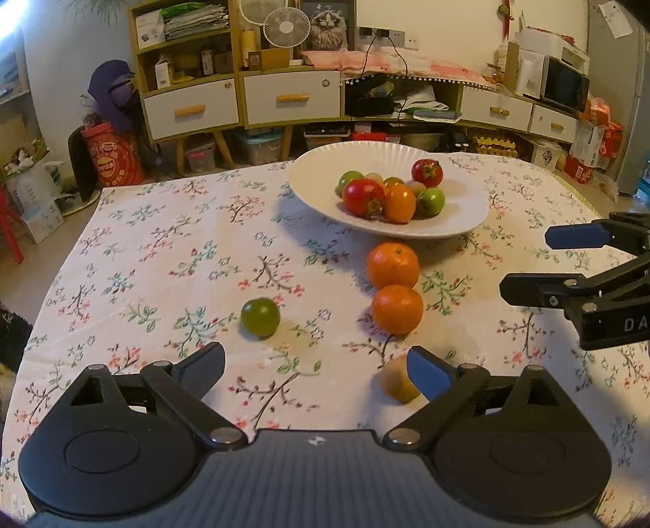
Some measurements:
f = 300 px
**camera-relative depth of the green fruit at (260, 314) versus the white plate at (315, 175): farther or closer?**
closer

**For grasp planning: is the width of the green fruit at (260, 314) more than 0.5 in?**
yep

**Compared with the red tomato at (427, 171), which side is the green fruit at (260, 314) on in the image, left or right?**
left

